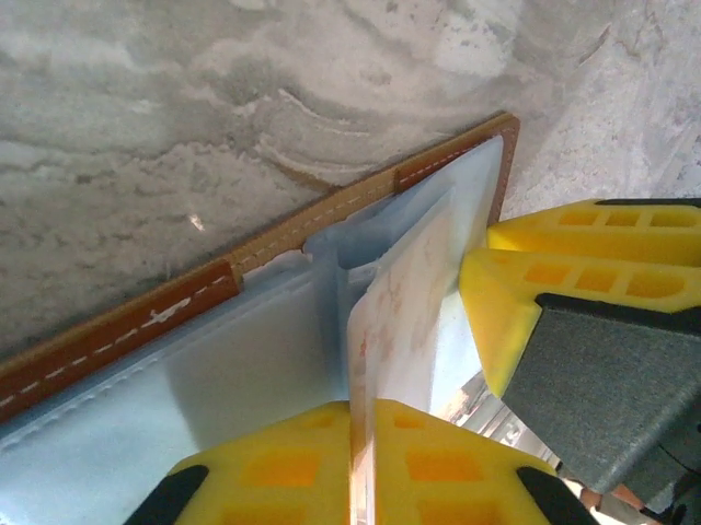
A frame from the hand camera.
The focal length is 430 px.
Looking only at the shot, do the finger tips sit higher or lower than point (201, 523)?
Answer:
The finger tips are higher in the shot.
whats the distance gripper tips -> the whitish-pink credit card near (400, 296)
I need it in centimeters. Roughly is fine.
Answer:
Looks like 3 cm.
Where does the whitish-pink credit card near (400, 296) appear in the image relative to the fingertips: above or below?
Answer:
In the image, the whitish-pink credit card near (400, 296) is above the fingertips.
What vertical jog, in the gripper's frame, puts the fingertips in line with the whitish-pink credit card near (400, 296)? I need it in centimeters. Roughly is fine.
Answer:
Shift 2 cm up.
